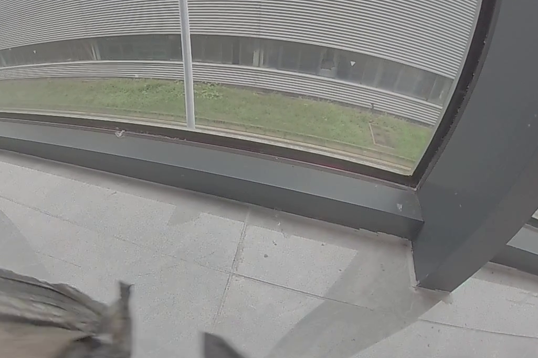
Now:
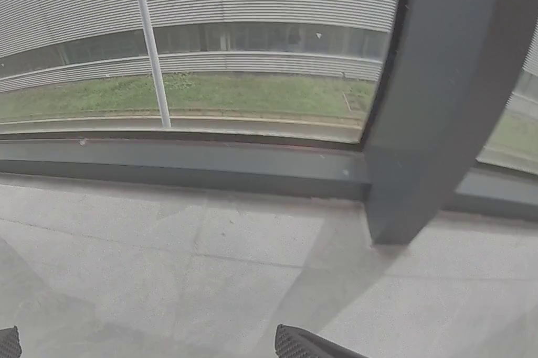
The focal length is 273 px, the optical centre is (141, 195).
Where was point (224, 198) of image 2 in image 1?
[267, 216]
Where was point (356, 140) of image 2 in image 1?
[410, 174]
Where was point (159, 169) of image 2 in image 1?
[202, 175]
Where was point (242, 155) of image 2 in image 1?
[292, 173]
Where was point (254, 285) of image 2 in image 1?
[294, 316]
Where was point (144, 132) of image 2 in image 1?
[188, 133]
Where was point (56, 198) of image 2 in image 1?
[82, 190]
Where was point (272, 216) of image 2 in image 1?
[317, 243]
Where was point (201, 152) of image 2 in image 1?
[249, 163]
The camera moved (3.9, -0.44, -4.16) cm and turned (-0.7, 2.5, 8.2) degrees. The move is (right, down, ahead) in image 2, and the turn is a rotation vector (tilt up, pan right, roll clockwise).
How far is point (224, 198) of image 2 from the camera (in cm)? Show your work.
Same point in image 1: (267, 216)
Lens distortion: too large to triangulate
Estimated depth: about 43.7 cm
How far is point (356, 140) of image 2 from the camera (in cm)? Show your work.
Same point in image 1: (410, 174)
Lens distortion: too large to triangulate
Estimated depth: about 37.5 cm
